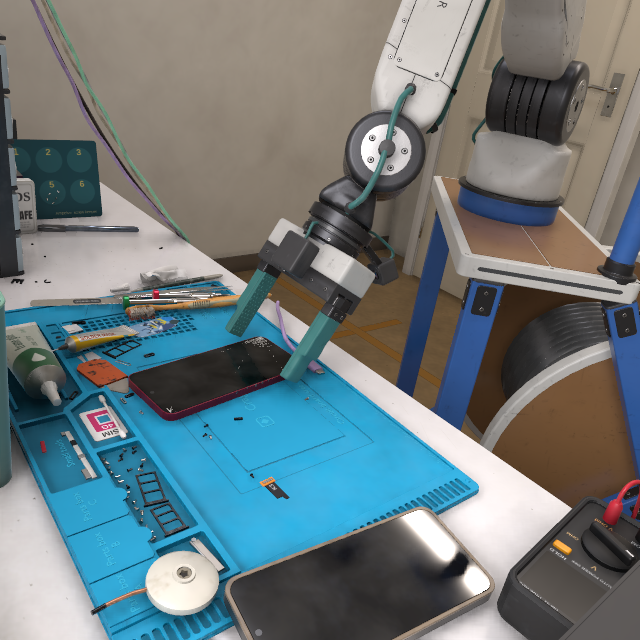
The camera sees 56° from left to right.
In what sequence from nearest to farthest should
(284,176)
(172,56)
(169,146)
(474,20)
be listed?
(474,20)
(172,56)
(169,146)
(284,176)

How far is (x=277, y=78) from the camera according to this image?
8.235ft

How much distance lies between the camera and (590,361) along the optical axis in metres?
0.897

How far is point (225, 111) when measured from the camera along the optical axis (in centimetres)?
242.2

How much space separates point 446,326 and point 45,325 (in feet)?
6.998

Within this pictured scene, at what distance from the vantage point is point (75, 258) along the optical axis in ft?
2.646

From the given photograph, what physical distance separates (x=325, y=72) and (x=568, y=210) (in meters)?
1.200

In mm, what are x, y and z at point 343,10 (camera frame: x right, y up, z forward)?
(101, 1332, 2574)

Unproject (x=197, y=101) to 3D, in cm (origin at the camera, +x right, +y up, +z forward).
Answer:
(-47.7, 85.0, 232.8)

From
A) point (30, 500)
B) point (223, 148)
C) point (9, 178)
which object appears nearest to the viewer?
point (30, 500)

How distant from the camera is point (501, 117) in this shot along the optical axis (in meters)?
0.962

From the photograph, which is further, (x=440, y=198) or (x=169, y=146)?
(x=169, y=146)

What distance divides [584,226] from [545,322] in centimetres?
127.9

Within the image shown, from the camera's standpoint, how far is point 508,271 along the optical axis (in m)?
0.803

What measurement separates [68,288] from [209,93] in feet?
6.023

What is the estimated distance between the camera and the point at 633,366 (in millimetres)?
846

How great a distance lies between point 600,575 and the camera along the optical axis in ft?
1.288

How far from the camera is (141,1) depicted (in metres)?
2.046

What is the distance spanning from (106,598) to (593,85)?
2.363 m

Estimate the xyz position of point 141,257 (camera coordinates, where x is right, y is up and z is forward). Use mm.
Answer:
(-251, 88, 843)

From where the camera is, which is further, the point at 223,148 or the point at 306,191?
the point at 306,191

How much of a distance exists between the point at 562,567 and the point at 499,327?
0.972 meters

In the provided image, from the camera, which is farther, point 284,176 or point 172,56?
point 284,176
